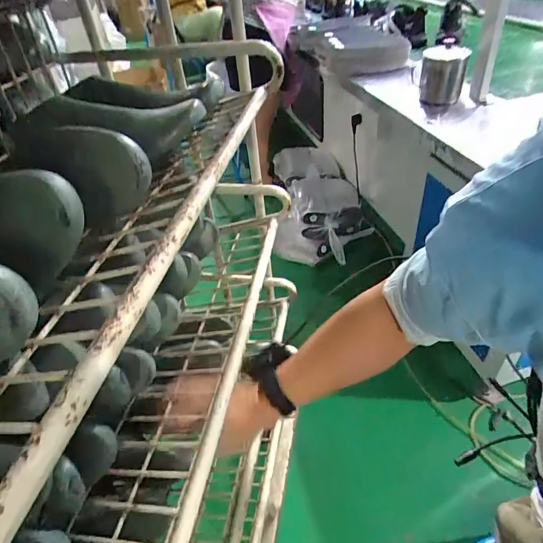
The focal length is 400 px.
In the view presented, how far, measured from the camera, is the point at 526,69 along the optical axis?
1.059m

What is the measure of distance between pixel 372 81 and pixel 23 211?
107.5 cm

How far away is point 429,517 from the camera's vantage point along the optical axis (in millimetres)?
1004

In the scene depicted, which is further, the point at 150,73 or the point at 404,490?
the point at 404,490

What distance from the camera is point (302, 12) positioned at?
80.06 inches

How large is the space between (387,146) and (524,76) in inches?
16.06

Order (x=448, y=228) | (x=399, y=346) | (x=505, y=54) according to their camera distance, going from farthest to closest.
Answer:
(x=505, y=54), (x=399, y=346), (x=448, y=228)

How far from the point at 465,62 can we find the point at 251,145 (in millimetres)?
631

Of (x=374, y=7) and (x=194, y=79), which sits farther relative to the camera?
(x=374, y=7)

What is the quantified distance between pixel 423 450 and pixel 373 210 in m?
0.851

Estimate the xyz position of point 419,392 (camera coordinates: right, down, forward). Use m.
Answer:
(0.440, 0.360, 1.204)

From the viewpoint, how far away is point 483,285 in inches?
11.13

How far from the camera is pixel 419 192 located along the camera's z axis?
56.34 inches

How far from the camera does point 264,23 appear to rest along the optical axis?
1716mm

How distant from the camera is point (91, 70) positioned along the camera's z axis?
596mm

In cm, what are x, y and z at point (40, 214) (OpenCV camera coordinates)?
(-16.3, -4.0, 28.0)

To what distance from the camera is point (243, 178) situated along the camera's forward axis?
67.2cm

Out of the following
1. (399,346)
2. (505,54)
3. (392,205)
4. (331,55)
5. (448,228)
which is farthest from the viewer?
(392,205)

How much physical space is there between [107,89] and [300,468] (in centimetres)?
101.7

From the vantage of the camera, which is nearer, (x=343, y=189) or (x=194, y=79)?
(x=194, y=79)

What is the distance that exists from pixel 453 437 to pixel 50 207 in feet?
3.883

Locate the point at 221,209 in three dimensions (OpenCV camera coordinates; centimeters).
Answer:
(-8.5, -10.5, 68.0)

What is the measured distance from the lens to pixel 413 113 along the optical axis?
3.958 feet
